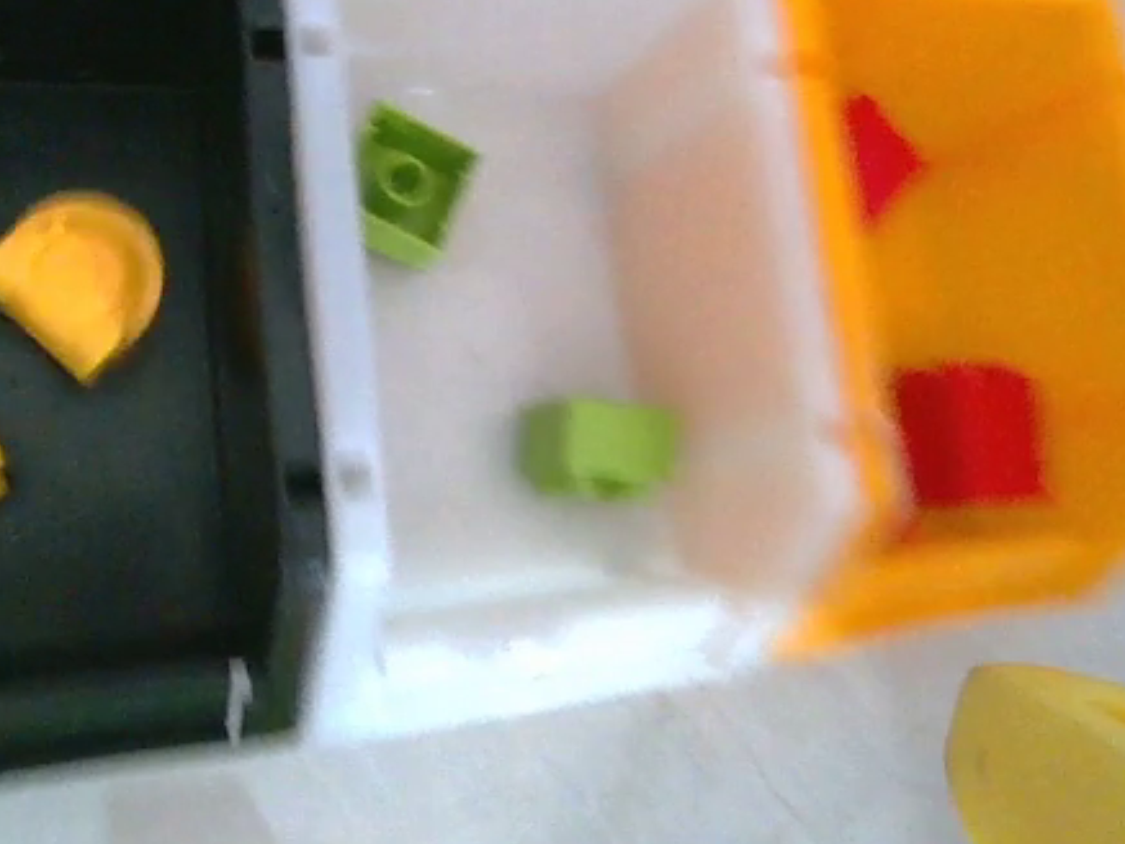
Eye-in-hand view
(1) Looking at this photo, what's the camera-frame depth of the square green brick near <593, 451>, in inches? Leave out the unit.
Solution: 10.1
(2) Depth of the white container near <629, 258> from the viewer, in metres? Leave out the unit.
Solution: 0.301
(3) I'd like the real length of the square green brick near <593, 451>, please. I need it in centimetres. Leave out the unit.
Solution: 4.2
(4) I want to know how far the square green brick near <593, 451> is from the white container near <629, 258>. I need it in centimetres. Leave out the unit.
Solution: 7.1
